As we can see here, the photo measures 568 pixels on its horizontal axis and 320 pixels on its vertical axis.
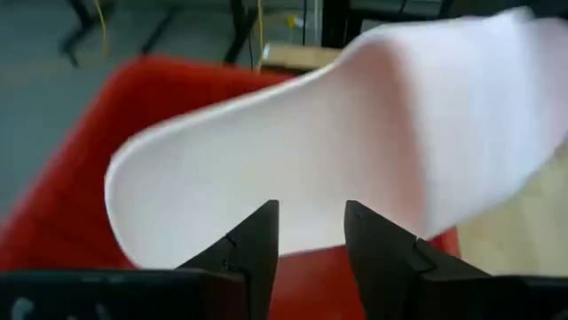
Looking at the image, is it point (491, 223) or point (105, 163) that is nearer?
point (105, 163)

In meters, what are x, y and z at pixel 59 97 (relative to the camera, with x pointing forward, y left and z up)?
(1.949, 1.561, 0.452)

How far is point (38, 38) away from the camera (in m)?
2.35

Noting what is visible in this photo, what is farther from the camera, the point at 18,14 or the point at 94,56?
the point at 18,14

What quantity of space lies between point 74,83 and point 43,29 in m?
0.89

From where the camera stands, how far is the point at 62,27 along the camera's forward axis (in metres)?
2.44

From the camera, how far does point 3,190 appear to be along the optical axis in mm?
1532

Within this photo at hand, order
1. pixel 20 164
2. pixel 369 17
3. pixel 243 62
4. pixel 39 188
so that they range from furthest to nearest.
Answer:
1. pixel 243 62
2. pixel 20 164
3. pixel 369 17
4. pixel 39 188

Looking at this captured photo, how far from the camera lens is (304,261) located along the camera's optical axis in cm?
45.2

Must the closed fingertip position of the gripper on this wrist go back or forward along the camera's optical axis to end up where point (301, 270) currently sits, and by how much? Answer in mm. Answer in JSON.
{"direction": "forward", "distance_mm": 334}

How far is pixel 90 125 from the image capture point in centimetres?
34.6

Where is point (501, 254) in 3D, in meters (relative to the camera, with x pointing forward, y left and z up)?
(0.465, -0.352, -0.149)

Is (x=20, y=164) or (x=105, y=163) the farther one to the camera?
(x=20, y=164)

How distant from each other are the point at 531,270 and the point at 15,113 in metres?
2.64

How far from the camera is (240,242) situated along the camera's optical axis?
6.9 cm

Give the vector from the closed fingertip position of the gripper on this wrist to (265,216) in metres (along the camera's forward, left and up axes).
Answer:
(-0.024, 0.016, 0.003)

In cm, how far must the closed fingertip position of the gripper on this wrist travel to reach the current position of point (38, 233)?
33.2

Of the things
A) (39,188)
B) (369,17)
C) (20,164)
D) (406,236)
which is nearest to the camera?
(406,236)

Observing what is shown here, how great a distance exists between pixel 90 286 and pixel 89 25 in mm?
3150

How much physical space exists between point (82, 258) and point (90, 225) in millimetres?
42

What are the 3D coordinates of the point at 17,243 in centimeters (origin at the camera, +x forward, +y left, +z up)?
(27.7, 26.2, -7.7)

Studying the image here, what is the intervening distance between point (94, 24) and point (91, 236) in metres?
2.81

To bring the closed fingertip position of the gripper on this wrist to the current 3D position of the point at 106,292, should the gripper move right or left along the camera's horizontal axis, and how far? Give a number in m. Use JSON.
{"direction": "left", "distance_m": 0.032}

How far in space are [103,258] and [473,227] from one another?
1.928 feet

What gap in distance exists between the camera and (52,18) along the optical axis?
2522mm

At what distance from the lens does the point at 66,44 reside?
2283 millimetres

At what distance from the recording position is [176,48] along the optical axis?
87.21 inches
